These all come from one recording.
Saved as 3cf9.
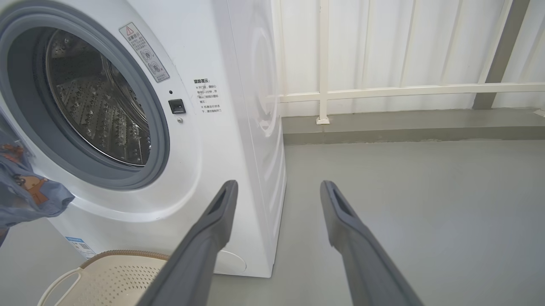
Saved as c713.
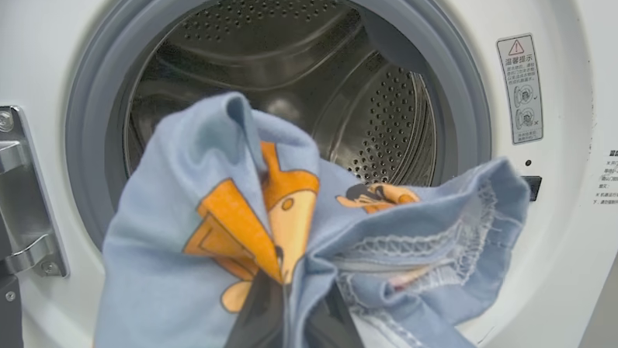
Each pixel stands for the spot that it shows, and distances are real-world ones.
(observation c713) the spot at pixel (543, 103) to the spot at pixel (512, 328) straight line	0.207 m
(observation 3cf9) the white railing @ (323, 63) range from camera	0.940 m
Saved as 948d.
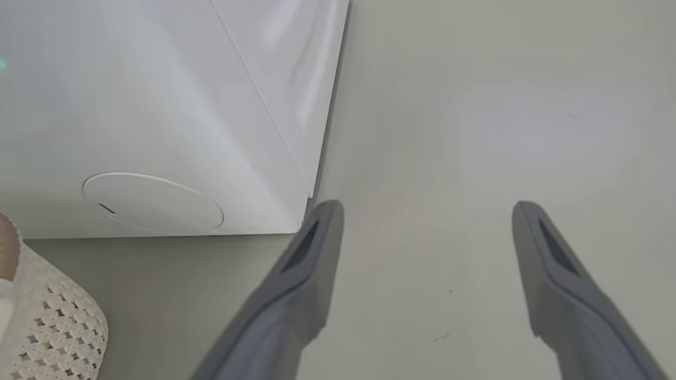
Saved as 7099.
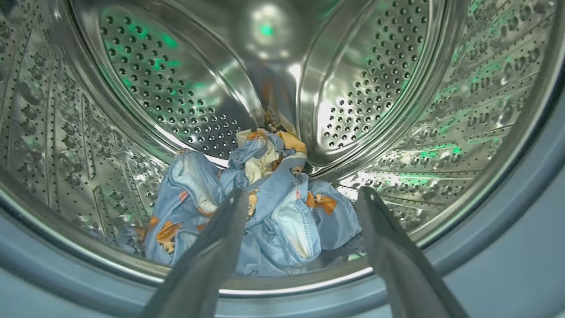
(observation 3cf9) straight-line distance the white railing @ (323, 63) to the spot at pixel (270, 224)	0.762 m
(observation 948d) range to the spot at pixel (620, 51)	0.439 m
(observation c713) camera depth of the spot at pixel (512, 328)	0.354 m
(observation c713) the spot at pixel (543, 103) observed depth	0.301 m
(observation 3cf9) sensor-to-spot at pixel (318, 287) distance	0.485 m
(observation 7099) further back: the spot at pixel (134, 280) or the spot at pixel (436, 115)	The spot at pixel (436, 115)
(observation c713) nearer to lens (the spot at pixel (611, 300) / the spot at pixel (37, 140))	The spot at pixel (37, 140)
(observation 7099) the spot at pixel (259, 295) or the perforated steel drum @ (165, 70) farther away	The perforated steel drum @ (165, 70)
